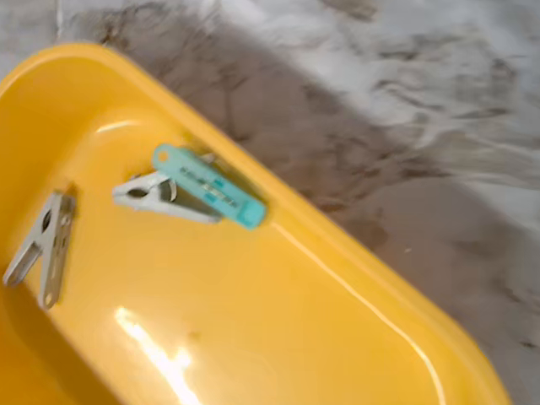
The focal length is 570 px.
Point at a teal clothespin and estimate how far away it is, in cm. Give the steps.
Position in the image: (177, 164)
Edge pixels: (155, 149), (260, 221)
Size in pixels = √((260 − 155)² + (221 − 149)²) = 127 px
Physical size ≈ 6.2 cm
Distance = focal length × physical size / size in pixels = 570 × 6.2 / 127 = 27.8 cm
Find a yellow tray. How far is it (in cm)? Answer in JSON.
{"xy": [228, 353], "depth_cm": 26.7}
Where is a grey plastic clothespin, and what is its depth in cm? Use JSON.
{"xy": [48, 237], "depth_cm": 29.7}
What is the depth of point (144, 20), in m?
0.308
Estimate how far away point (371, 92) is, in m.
0.259
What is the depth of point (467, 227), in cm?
23.8
